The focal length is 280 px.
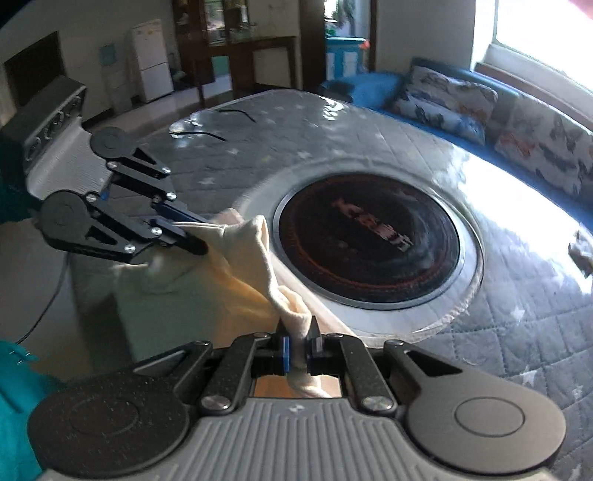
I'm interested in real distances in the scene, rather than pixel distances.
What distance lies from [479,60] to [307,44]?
1638mm

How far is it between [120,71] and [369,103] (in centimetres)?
426.4

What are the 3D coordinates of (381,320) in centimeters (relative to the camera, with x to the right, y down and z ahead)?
(7.5, 5.7, 23.2)

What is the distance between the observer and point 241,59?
8.393ft

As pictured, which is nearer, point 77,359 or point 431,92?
point 77,359

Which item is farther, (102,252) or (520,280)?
(520,280)

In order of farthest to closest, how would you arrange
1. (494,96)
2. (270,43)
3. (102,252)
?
(270,43) → (494,96) → (102,252)

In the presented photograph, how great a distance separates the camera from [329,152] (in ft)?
1.446

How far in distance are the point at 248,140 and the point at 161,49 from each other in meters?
4.471

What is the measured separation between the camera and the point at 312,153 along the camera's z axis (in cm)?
44.0

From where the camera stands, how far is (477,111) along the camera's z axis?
1231 mm

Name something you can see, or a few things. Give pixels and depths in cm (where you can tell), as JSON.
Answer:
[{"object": "teal sleeve", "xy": [15, 407]}, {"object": "garment", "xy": [237, 281]}, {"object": "dark round cooktop", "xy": [369, 241], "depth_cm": 30.4}]

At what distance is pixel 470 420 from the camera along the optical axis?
4.4cm

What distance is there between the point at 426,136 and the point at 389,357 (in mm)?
563

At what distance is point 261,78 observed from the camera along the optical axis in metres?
2.735

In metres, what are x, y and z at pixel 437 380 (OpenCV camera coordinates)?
(0.038, 0.033, 0.061)

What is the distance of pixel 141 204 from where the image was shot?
1.226 ft

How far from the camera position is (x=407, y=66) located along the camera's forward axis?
5.174 feet
